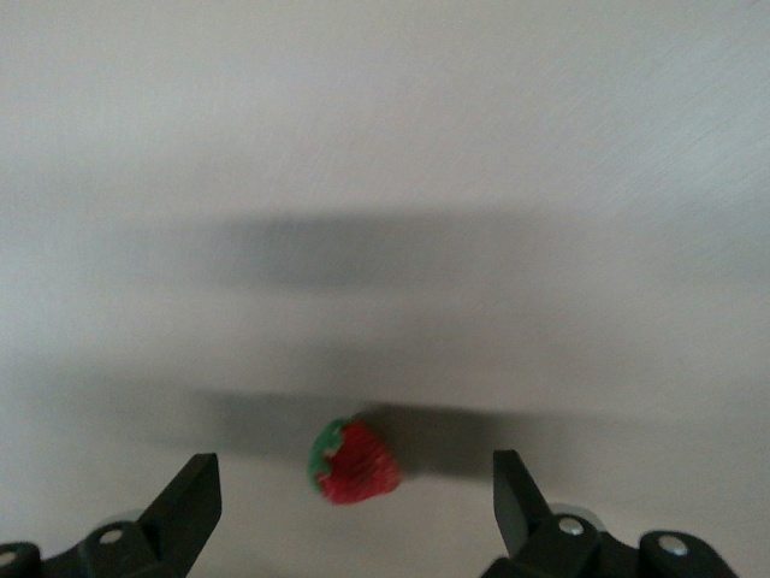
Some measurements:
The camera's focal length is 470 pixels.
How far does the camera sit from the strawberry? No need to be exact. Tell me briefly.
Depth: 7 inches.
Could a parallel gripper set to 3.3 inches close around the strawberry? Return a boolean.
True
